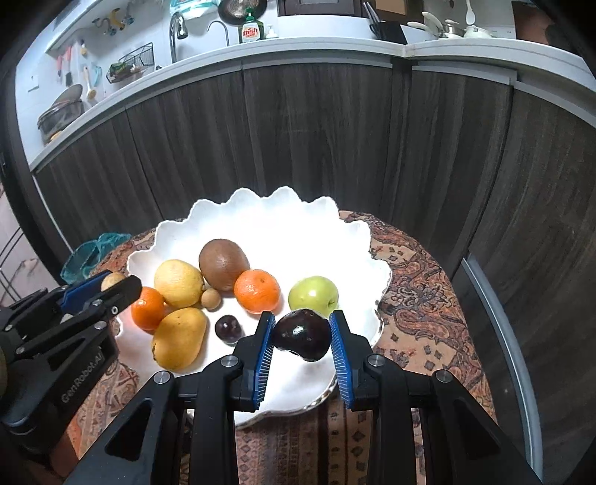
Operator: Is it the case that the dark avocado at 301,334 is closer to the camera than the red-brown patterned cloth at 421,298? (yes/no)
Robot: yes
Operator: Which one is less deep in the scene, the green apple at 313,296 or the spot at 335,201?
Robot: the green apple at 313,296
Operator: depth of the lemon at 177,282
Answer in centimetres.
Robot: about 22 cm
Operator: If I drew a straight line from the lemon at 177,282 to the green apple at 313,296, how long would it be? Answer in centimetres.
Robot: about 14 cm
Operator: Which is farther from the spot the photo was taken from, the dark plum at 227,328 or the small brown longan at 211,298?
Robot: the small brown longan
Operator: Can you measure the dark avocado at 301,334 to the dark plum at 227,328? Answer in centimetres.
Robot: about 12 cm
